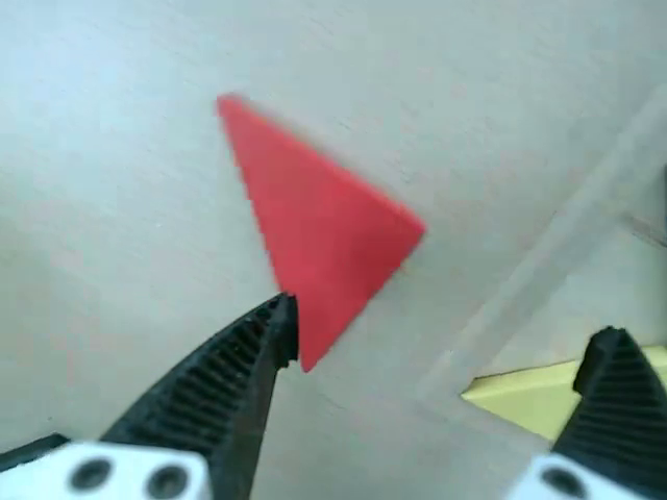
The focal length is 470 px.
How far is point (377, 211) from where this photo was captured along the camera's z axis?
0.490 feet

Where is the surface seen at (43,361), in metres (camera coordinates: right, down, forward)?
(-0.110, 0.046, 0.184)

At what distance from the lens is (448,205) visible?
14.7cm

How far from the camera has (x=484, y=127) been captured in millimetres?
136

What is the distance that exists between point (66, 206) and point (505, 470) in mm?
195

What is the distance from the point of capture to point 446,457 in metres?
0.195

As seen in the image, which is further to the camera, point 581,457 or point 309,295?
point 309,295

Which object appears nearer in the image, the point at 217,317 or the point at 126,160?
the point at 126,160

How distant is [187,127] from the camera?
0.142 metres

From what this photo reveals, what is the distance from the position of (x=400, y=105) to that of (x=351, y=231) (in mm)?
42

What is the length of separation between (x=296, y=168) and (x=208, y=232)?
3.7 centimetres

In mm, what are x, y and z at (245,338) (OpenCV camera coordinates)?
(-19, 22, 110)

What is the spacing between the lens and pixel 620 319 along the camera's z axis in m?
0.160

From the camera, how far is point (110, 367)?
0.183m

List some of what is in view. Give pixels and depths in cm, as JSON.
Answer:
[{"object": "wooden tray", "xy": [542, 261], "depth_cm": 15.3}]

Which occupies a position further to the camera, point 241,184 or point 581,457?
point 241,184

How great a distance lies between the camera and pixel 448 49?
0.128 metres

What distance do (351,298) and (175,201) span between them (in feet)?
0.219
